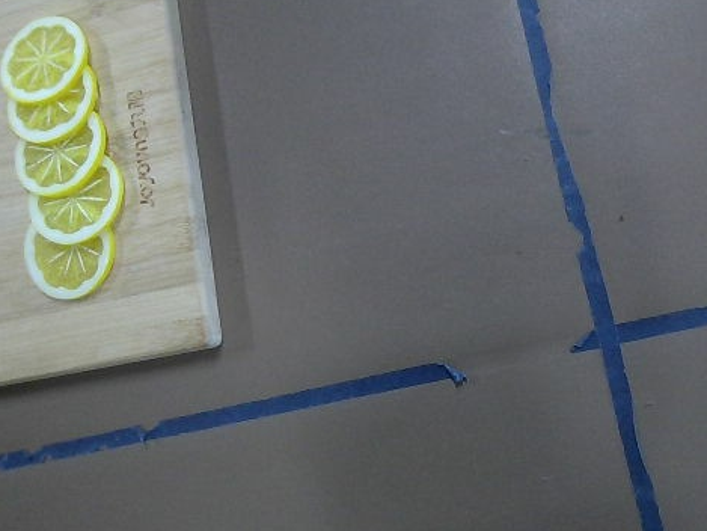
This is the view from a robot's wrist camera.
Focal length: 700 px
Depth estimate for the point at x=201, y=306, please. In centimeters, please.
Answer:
39.8 centimeters
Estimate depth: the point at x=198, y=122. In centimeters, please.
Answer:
42.6 centimeters
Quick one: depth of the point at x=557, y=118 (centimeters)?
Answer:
36.8 centimeters
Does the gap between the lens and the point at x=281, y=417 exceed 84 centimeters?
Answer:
no
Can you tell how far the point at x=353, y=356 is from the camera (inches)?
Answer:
15.2 inches
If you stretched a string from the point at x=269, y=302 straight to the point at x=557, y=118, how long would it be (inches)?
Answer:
7.5 inches
